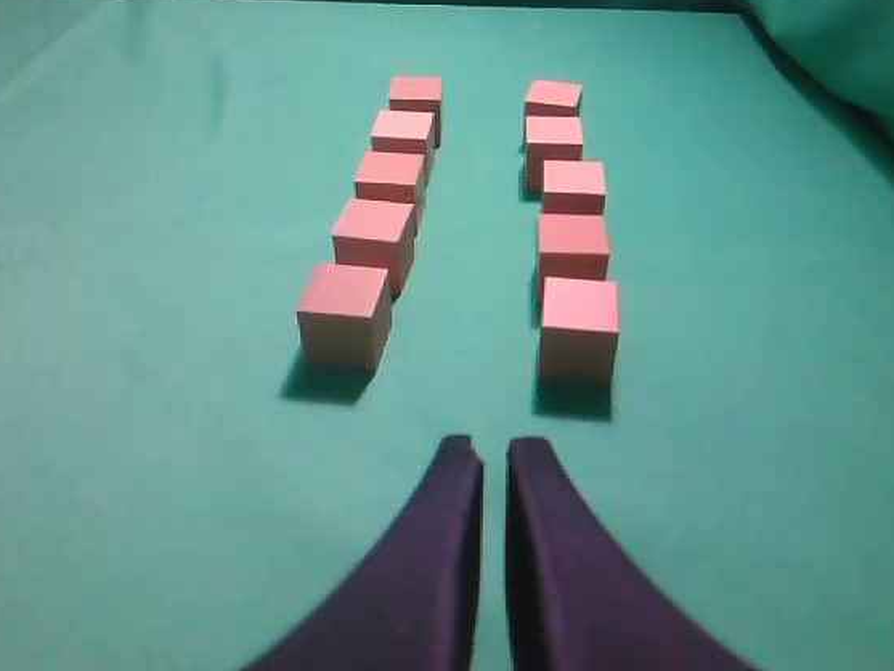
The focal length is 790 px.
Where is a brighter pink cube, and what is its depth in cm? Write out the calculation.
Position in the image: (551, 137)
Endpoints: (527, 154), (581, 154)
Apparent size = 581 − 527 = 54 px
Actual size ≈ 2.9 cm
Distance from the camera = focal length × actual size ÷ apparent size = 790 × 2.9 ÷ 54 = 42.4 cm
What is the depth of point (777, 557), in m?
0.25
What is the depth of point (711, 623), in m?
0.23
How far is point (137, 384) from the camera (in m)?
0.30
